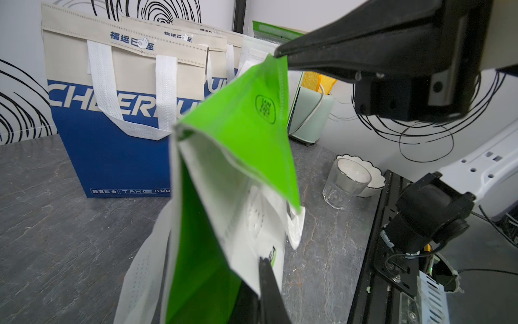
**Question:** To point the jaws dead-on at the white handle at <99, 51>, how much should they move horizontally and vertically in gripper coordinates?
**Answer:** 0.205m to the left and 0.104m up

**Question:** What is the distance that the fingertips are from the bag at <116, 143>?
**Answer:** Approx. 0.291m

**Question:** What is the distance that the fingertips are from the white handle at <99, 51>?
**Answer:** Approx. 0.312m

